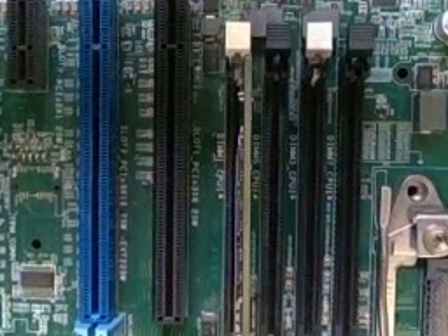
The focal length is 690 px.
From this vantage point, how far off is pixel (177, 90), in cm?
19.1
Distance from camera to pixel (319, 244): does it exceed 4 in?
Yes.
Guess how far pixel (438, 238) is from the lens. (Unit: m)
0.190
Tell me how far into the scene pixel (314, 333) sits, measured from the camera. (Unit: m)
0.193
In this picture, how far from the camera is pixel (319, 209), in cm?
19.2
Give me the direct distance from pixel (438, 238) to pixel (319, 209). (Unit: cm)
3.3
